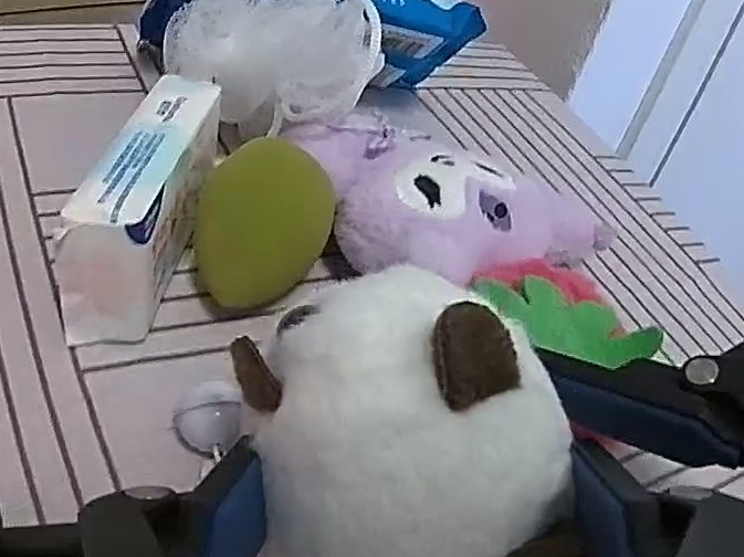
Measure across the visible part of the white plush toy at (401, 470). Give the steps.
Actual span ≈ 5.4 cm
Endpoints: (266, 486), (569, 452)
Span in the image = √((569 - 266)² + (486 - 452)²) = 305 px
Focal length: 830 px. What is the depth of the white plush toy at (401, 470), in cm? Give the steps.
Distance = focal length · actual span / span in the image = 830 · 5.4 / 305 = 14.7 cm
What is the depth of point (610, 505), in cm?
11.8
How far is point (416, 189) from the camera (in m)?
0.25
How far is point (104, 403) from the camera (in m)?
0.20
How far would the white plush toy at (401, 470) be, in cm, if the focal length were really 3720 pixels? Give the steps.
Distance = focal length · actual span / span in the image = 3720 · 5.4 / 305 = 65.9 cm
